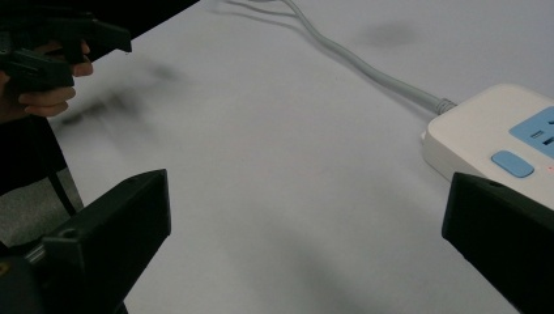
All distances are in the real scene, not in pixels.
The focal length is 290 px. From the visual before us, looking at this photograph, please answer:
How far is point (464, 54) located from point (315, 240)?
0.717 ft

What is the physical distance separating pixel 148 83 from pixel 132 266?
376 mm

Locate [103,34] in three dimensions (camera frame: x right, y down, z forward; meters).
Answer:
(-0.195, -0.138, 0.318)

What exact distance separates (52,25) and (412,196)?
1.246 feet

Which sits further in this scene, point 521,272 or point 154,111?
point 154,111

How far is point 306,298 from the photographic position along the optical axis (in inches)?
6.42

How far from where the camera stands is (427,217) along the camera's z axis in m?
0.173

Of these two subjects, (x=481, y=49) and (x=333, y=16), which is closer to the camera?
(x=481, y=49)

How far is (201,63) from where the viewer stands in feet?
1.268

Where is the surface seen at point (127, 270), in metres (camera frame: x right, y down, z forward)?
(-0.037, 0.028, 0.070)

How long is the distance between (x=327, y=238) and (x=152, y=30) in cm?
52.6

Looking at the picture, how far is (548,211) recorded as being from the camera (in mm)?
67

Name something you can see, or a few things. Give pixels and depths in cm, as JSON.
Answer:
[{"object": "strip", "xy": [497, 143], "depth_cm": 16.1}]

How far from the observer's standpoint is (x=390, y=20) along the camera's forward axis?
325 mm

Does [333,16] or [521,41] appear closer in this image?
[521,41]

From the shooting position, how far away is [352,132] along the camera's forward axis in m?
0.234

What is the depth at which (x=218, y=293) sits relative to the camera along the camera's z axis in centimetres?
17.9

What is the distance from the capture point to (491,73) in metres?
0.232
